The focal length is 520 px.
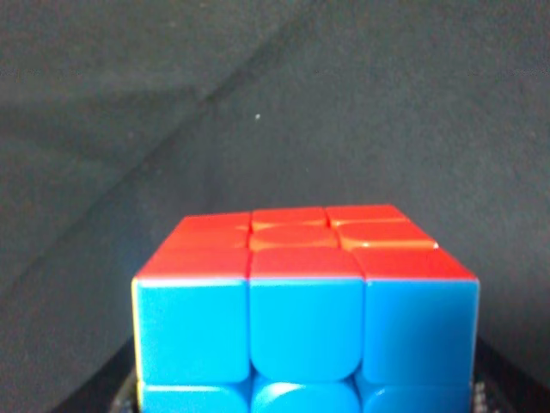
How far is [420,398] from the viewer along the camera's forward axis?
88 millimetres

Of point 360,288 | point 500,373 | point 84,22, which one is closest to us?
point 360,288

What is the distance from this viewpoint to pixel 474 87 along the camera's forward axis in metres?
0.155

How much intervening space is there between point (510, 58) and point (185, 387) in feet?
0.420

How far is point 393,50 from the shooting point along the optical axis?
15.2 centimetres

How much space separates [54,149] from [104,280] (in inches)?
1.75

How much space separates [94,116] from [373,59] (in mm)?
84

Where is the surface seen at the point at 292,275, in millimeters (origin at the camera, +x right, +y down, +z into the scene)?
(3, 11, 85)

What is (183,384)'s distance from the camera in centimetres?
8.7

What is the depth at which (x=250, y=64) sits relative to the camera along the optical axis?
15.3 cm

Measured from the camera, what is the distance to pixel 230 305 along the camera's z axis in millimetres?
84

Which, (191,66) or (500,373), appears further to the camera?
(191,66)

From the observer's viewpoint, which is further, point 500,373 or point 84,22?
point 84,22

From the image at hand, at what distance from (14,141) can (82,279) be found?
4.7 cm

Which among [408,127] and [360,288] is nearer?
[360,288]

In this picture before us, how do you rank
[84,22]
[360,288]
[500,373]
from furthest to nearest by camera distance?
[84,22]
[500,373]
[360,288]

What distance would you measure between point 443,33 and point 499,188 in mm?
50

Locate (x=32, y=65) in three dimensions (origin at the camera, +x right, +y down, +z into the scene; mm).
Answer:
(-71, -41, 153)

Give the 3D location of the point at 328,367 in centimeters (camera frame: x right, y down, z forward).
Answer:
(0.9, 2.7, 8.7)

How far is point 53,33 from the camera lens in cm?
15.0

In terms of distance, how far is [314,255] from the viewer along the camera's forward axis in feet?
0.310

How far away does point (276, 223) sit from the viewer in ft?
0.392

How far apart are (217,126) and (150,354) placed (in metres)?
0.086
